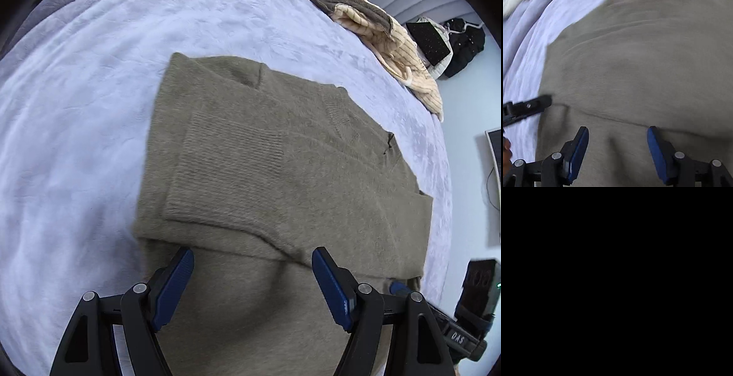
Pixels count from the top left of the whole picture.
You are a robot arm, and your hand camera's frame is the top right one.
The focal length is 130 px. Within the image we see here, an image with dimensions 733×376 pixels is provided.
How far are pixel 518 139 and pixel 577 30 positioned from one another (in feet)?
1.170

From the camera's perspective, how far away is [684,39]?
13.4 cm

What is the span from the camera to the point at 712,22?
116 millimetres

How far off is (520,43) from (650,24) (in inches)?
21.57

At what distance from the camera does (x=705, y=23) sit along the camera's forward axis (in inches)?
4.76

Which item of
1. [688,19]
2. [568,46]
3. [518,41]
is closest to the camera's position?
[688,19]

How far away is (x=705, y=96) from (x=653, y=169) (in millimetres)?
91

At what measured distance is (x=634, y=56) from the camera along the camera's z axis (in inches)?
6.46

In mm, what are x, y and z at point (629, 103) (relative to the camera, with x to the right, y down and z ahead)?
(13, 11, 154)

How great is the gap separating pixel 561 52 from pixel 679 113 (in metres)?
0.249

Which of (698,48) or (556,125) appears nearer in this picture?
(698,48)

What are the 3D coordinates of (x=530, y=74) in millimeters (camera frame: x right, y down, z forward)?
(-256, -54, 332)

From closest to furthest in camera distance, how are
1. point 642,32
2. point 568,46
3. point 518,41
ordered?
point 642,32, point 568,46, point 518,41

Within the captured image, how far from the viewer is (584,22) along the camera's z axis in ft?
0.769

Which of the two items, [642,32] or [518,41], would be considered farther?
[518,41]

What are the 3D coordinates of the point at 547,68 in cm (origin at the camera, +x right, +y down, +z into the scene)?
(-16.3, -5.8, 27.9)

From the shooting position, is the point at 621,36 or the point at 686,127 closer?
the point at 686,127

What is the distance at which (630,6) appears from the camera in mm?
180

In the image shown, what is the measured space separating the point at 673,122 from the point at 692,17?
130 mm

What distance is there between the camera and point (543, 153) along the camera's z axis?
0.220 m

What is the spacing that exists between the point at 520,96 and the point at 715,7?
0.509 m

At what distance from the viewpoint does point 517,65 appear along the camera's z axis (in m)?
0.426

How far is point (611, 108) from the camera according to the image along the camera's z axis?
16.5 cm
